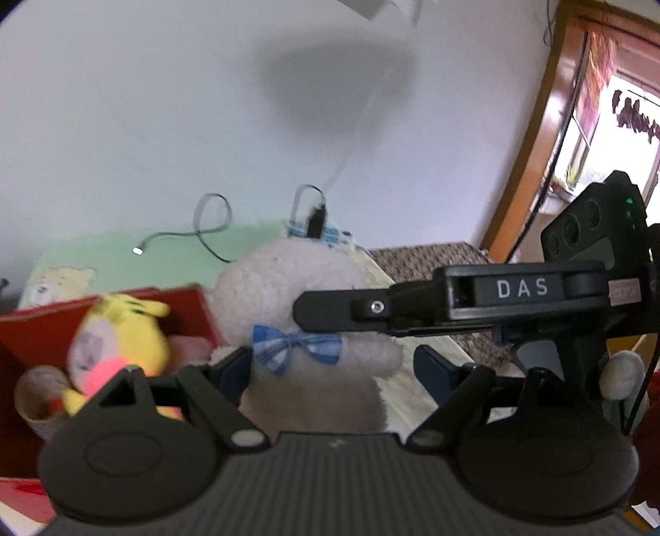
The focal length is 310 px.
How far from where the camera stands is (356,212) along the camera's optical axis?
897mm

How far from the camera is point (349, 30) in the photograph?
21.26 inches

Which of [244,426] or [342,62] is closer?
[244,426]

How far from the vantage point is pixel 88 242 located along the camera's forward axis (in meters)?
0.502

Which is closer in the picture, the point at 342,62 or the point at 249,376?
the point at 249,376

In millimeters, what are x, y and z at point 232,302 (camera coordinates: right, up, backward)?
(-50, -13, -138)

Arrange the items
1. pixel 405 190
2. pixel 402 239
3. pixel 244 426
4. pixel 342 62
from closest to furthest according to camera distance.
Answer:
pixel 244 426 → pixel 342 62 → pixel 405 190 → pixel 402 239

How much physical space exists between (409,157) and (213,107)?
58.7cm

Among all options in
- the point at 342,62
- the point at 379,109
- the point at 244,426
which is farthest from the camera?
the point at 379,109

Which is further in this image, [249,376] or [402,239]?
[402,239]

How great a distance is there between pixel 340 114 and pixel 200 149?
1.131 ft

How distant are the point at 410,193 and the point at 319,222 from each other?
46.7 cm

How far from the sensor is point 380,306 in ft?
0.411

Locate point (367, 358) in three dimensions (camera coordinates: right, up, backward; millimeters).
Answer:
(12, -38, -134)

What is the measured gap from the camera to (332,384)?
0.129 m

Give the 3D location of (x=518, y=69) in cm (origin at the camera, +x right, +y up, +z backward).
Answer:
(71.4, 81.6, -85.6)

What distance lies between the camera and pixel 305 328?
0.129 metres

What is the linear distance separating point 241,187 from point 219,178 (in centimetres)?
6.0

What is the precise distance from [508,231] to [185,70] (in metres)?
1.523

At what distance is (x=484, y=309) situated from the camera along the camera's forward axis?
0.309 ft

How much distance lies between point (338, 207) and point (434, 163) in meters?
0.381

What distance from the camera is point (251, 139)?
608 millimetres

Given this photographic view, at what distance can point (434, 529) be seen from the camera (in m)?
0.033
